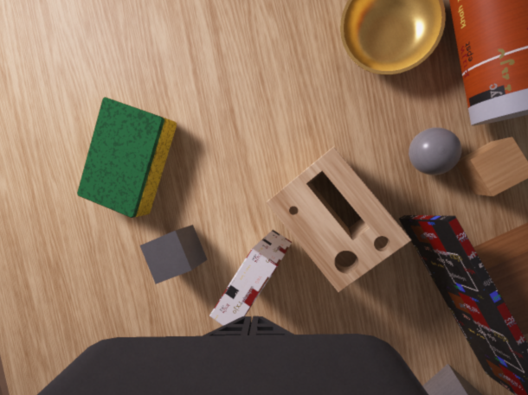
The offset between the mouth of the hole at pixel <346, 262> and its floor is 23 mm.
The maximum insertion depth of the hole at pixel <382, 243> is 12 mm.
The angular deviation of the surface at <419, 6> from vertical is 41 deg.
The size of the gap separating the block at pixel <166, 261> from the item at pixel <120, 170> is 31 mm.
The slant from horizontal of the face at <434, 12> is 68 deg.
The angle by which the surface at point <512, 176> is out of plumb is 90 deg.
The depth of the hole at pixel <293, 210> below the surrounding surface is 6 mm.
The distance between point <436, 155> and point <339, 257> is 121 mm.
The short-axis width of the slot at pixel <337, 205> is 17 mm.
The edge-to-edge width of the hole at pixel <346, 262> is 20 mm.
